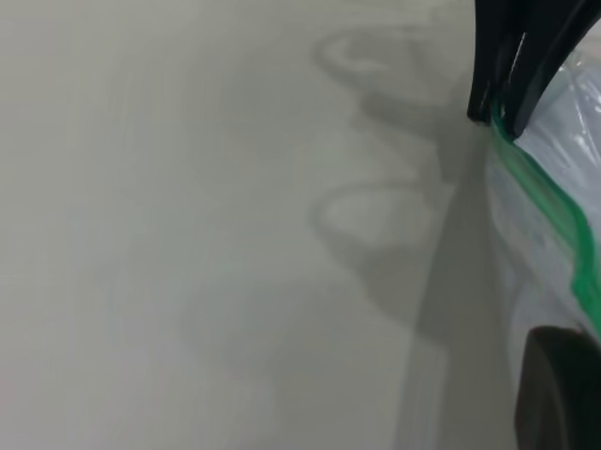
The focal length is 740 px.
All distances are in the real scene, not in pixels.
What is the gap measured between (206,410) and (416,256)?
107 millimetres

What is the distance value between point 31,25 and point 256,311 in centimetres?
22.9

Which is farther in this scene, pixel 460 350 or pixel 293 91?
pixel 293 91

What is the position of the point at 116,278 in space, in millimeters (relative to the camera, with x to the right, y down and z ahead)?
(-74, 21, 298)

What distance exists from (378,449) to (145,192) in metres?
0.152

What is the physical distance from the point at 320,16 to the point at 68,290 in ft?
0.712

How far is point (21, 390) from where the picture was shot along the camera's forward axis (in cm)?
26.6

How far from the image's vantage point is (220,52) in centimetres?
39.7

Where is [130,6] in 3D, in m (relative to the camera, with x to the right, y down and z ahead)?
(-0.097, -0.125, 0.423)

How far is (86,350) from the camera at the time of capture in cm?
27.7

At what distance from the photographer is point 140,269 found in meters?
0.301

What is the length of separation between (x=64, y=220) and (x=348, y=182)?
0.409 feet

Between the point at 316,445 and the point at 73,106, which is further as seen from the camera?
the point at 73,106

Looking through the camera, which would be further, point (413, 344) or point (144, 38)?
point (144, 38)

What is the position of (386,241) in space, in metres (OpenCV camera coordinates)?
(0.037, 0.007, 0.312)

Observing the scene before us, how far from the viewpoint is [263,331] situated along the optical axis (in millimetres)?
283

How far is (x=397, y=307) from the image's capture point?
291mm

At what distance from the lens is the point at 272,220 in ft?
1.049

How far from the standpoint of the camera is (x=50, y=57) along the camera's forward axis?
1.283 feet

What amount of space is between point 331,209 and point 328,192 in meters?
0.010

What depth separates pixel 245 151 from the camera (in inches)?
13.68
